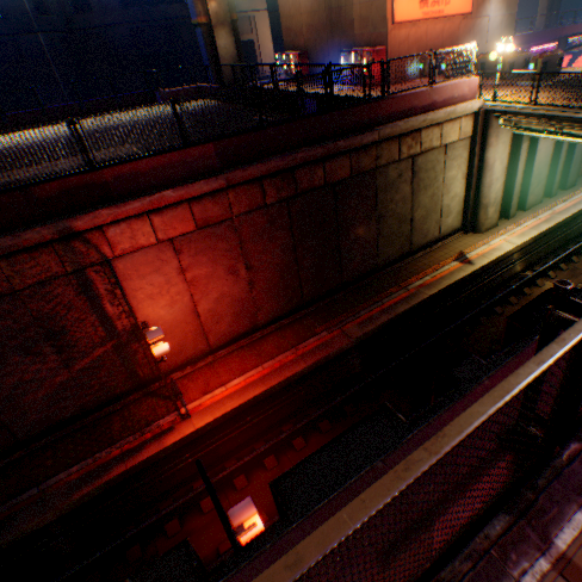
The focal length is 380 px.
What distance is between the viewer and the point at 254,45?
4134 cm

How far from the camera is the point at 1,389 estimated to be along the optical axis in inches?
443

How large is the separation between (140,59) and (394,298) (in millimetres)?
36098

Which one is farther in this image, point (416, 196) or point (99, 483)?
point (416, 196)

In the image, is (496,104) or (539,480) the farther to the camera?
(496,104)

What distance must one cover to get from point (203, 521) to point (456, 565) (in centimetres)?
970

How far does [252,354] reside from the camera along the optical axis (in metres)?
14.2

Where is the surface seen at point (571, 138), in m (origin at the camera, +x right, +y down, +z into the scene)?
(11.70, -6.33, 14.80)

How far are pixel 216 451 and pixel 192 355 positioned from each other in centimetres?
337

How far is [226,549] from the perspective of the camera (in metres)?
10.0

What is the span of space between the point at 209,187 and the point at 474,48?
12.5 metres

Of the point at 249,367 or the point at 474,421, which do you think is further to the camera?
the point at 249,367

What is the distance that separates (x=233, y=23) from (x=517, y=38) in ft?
82.0

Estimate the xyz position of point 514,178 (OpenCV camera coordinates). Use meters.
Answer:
(11.30, -5.69, 18.21)

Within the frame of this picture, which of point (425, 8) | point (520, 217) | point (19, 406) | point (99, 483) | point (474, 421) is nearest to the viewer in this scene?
point (474, 421)

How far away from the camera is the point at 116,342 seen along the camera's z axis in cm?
1230

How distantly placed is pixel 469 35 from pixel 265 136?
21.4m

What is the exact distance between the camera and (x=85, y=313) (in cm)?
1145

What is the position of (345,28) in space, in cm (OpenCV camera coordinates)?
(354, -1688, 2377)

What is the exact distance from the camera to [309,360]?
13.4 m

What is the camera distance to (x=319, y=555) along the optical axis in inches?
44.2

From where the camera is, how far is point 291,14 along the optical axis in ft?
91.6

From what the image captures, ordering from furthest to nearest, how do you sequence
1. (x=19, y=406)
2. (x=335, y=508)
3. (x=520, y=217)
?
1. (x=520, y=217)
2. (x=19, y=406)
3. (x=335, y=508)
